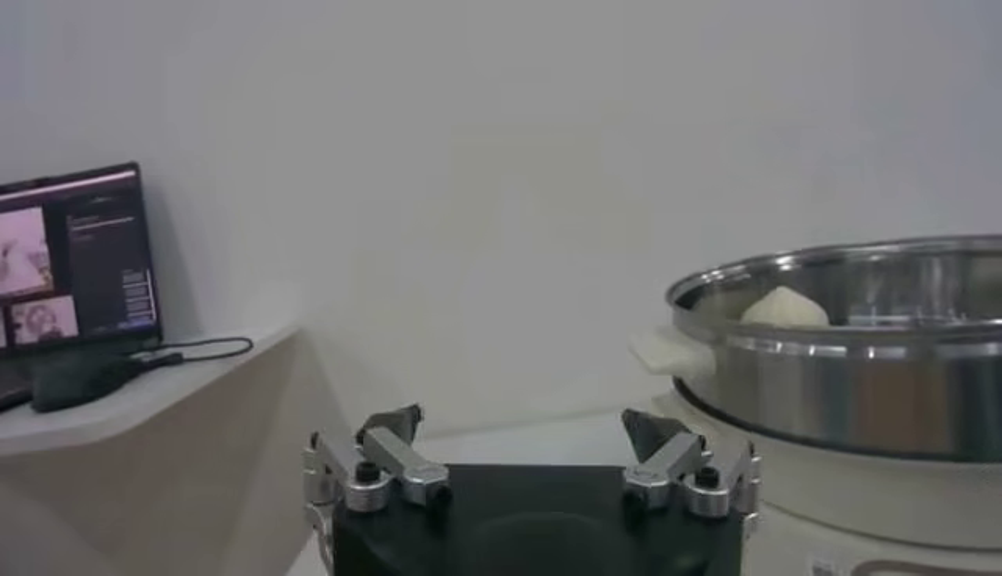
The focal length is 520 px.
Quick one: depth of the laptop in millimeters? 710 mm
what length is the handle at pixel 669,354
I need it in millimeters. 68 mm
distance camera the handle at pixel 669,354
I need it in millimeters. 374 mm
